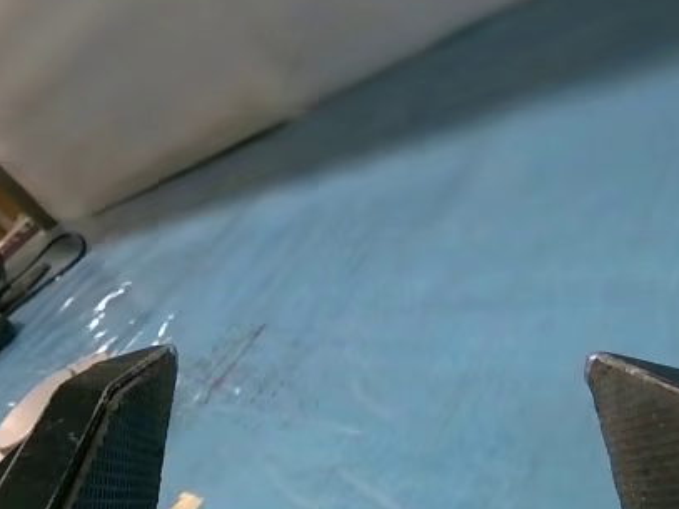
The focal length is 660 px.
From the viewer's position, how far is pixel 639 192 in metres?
0.264

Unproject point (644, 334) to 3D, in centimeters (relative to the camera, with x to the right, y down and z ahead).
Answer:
(9.3, 2.5, 20.5)

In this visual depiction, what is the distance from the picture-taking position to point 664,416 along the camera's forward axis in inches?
3.32

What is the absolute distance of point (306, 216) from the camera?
1.570 ft

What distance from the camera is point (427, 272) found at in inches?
12.44

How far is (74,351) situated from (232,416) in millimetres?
347

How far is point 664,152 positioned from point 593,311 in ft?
0.296

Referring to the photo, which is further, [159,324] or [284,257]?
[159,324]

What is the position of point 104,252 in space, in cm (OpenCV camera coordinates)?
(-30.3, -0.2, 83.7)

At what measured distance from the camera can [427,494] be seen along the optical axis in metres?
0.205

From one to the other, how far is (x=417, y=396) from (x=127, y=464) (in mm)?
181

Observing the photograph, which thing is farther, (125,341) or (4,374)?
(4,374)

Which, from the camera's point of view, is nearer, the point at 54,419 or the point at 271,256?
the point at 54,419

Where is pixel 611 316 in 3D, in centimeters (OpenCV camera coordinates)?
(8.9, 2.1, 22.0)

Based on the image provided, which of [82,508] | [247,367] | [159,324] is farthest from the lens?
[159,324]

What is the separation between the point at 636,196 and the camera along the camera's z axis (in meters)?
0.264

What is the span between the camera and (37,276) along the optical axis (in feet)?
3.221

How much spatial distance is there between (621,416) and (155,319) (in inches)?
17.91

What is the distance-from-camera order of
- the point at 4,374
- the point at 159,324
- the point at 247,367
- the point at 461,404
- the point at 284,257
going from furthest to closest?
the point at 4,374 > the point at 159,324 > the point at 284,257 > the point at 247,367 > the point at 461,404

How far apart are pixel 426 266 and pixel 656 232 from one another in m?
0.108

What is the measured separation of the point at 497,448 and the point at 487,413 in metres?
0.017

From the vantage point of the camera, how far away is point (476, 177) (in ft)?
1.188

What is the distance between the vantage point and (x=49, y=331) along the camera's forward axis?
2.441 ft
